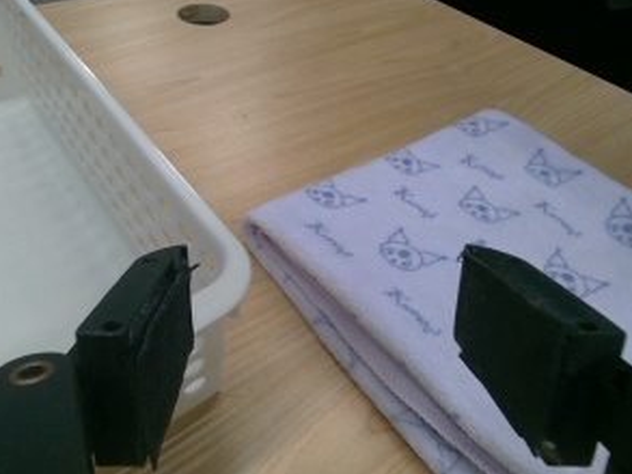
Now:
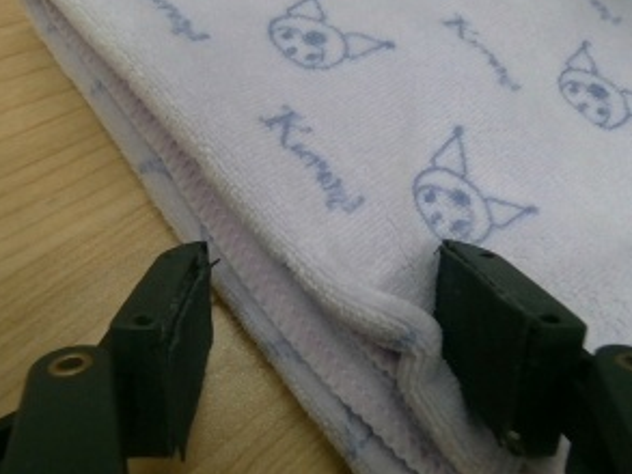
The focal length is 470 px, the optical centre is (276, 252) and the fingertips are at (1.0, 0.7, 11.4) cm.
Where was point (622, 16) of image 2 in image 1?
[581, 231]
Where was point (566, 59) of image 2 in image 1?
[547, 258]
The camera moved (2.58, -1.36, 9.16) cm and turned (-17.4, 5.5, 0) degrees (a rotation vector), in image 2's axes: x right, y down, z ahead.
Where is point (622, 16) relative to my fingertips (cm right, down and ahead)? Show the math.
Match in image 1: (581, 231)
Lens distortion: small
Corrected for the turn = (581, 231) rotated by (17.4, -5.5, 0) degrees = (536, 87)
Parallax in x = 536 - 622 = -86 px
Pixels from centre = 536 - 276 = 260 px
Depth = (focal length × move right - pixels from centre × move ahead) / parallax = (470 × 2.58 - 260 × 9.16) / (-86) = (1212.6 - 2381.6) / (-86) = -1169 / (-86) = 13.6 cm
Right of the camera = (x - centre x) × depth / focal length = (622 - 276) × 13.6 / 470 = 10.0 cm
Down from the camera = (y - centre y) × depth / focal length = (16 - 252) × 13.6 / 470 = -6.8 cm
Offset = (right, down, depth) - fingertips = (10.0, -6.8, 13.6) - (1.0, 0.7, 11.4) = (9.0, -7.5, 2.2) cm
If I closed now, would that point be between the fingertips? no
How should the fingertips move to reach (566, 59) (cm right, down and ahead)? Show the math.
Match in image 1: (547, 258)
Lens distortion: small
Corrected for the turn = (547, 258) rotated by (17.4, -5.5, 0) degrees = (500, 115)
Parallax in x = 500 - 566 = -66 px
Pixels from centre = 500 - 276 = 224 px
Depth = (focal length × move right - pixels from centre × move ahead) / parallax = (470 × 2.58 - 224 × 9.16) / (-66) = (1212.6 - 2051.84) / (-66) = -839.24 / (-66) = 12.7 cm
Right of the camera = (x - centre x) × depth / focal length = (566 - 276) × 12.7 / 470 = 7.8 cm
Down from the camera = (y - centre y) × depth / focal length = (59 - 252) × 12.7 / 470 = -5.2 cm
Offset = (right, down, depth) - fingertips = (7.8, -5.2, 12.7) - (1.0, 0.7, 11.4) = (6.8, -5.9, 1.3) cm
If I closed now, would that point be between the fingertips? no
